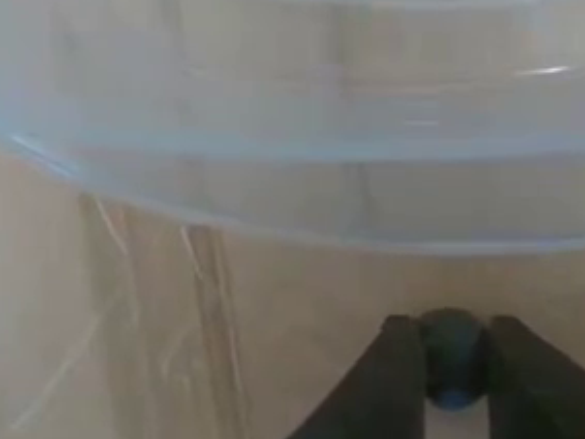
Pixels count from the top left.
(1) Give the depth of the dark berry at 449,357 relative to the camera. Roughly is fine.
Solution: Close to 10 cm.
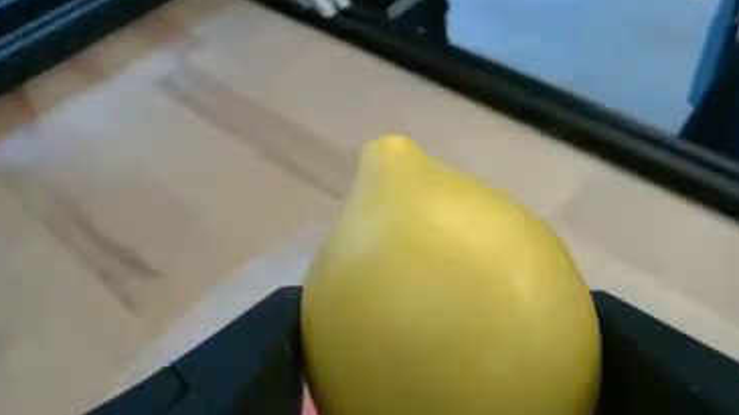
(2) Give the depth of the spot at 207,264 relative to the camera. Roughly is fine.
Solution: Close to 28 cm.
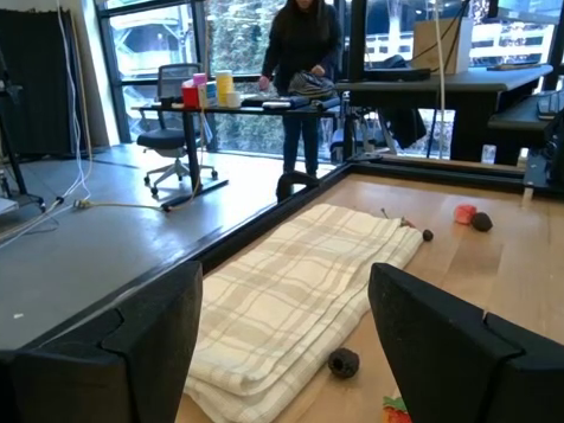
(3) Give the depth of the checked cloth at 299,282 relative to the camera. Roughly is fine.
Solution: Close to 37 cm.
